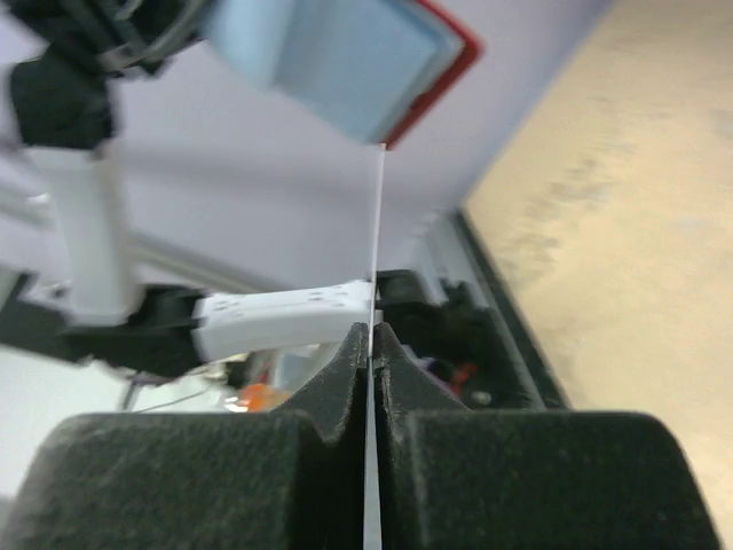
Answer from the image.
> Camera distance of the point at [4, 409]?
around 2386 mm
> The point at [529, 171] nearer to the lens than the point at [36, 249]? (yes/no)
yes
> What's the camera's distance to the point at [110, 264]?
around 414 mm
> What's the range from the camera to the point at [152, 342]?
around 451 mm
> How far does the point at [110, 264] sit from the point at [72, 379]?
around 2770 mm
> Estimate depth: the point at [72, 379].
around 2635 mm
